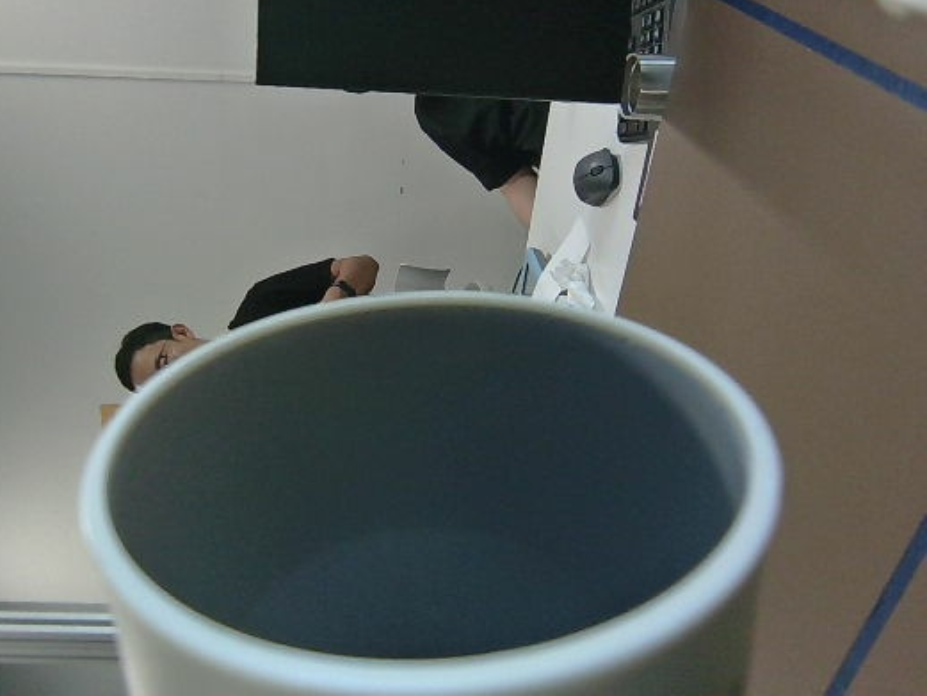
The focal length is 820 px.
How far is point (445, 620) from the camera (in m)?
0.144
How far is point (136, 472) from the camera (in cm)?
11.5
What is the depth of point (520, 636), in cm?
14.2
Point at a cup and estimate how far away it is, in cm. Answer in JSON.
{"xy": [415, 492], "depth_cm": 14.1}
